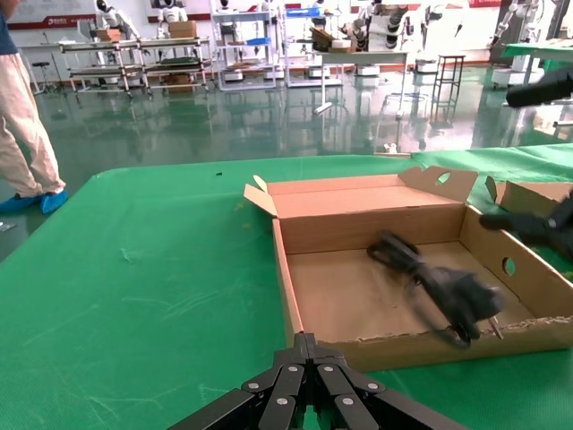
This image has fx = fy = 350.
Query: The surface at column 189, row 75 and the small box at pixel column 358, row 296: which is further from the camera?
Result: the surface at column 189, row 75
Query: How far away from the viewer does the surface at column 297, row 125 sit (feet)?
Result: 11.0ft
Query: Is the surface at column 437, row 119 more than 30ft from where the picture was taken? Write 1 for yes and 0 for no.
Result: 0
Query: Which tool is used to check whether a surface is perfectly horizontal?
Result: A spirit level.
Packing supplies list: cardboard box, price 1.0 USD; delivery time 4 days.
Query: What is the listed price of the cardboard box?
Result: 1.0 USD
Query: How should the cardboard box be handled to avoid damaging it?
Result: Lift it gently, without crushing the sides.
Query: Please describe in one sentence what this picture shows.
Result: An open cardboard box holding a black corded item rests on a green-covered table, with a black gripper in the foreground and a workshop with robots, tables and shelves in the background.
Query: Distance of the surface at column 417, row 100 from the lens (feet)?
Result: 13.1ft
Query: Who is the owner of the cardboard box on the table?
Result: The photo cannot tell that.
